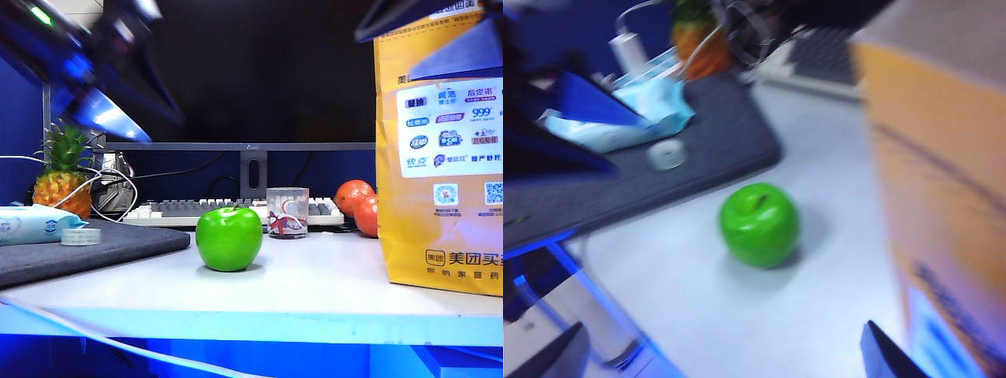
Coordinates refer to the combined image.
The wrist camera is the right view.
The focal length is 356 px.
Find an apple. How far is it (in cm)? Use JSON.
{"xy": [760, 224], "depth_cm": 32.3}
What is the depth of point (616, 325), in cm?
125.6
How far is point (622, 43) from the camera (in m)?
0.674
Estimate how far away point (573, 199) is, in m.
0.473
